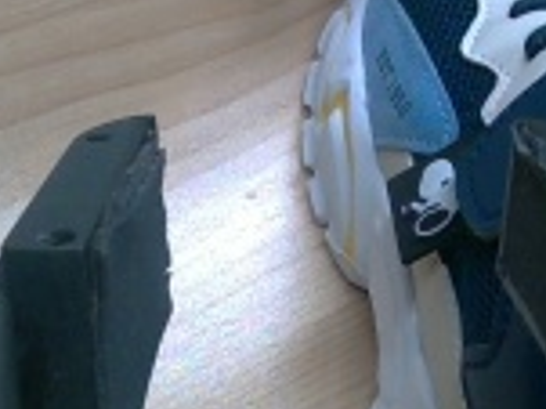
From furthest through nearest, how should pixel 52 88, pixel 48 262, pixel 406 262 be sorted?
pixel 52 88 → pixel 406 262 → pixel 48 262

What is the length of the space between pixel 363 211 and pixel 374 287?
1.7cm

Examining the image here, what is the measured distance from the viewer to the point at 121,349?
8.6 cm

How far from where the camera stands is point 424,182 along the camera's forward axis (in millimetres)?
142

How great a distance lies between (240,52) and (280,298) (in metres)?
0.070

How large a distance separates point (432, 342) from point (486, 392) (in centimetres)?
2.9

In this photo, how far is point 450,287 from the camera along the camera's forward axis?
133 mm

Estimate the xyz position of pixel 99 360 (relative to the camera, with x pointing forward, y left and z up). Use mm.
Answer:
(80, 17, -16)

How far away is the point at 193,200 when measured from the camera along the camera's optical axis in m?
0.190

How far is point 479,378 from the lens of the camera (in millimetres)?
110

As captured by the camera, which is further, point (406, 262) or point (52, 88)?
point (52, 88)

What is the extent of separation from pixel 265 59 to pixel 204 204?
4.8 centimetres

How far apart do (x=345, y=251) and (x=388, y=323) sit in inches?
1.11

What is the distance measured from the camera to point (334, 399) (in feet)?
0.584

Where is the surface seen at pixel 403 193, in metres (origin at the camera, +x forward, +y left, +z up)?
(0.146, -0.024, 0.002)

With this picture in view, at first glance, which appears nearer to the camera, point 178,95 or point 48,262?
point 48,262

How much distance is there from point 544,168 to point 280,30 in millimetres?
138

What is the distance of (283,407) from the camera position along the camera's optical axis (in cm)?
17.4

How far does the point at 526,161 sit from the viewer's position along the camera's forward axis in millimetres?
96

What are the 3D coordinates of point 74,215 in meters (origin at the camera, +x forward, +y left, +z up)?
(0.083, 0.021, -0.001)

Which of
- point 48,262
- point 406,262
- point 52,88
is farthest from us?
point 52,88

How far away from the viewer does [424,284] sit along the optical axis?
14.2cm
